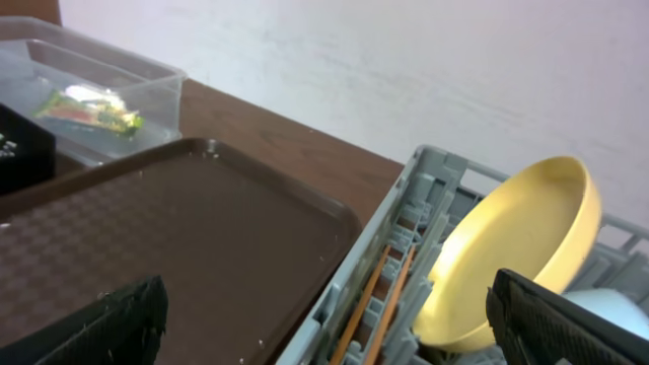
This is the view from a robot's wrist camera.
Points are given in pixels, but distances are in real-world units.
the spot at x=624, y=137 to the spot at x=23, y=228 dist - 74.9 cm.
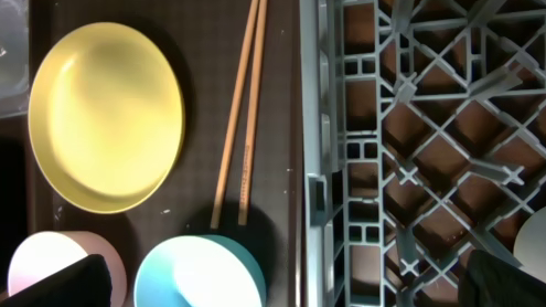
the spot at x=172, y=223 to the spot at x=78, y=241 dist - 8.8 cm.
